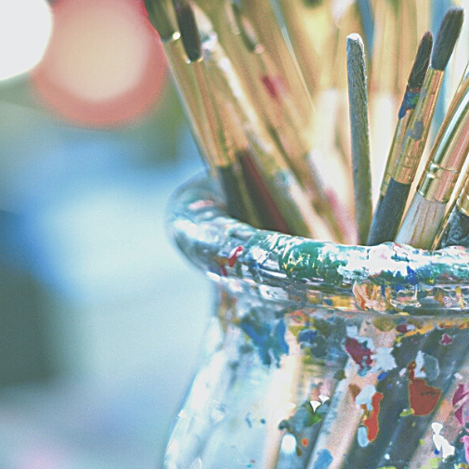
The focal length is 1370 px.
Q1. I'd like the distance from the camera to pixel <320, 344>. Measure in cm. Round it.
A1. That's 31 centimetres.

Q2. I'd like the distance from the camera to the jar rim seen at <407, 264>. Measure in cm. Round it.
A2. That's 30 centimetres.

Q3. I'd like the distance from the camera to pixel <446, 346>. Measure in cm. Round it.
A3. That's 31 centimetres.

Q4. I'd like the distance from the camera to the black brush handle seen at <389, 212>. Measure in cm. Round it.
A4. That's 32 centimetres.

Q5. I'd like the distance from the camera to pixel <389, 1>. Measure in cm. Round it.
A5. That's 38 centimetres.

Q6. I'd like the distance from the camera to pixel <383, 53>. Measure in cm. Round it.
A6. That's 38 centimetres.

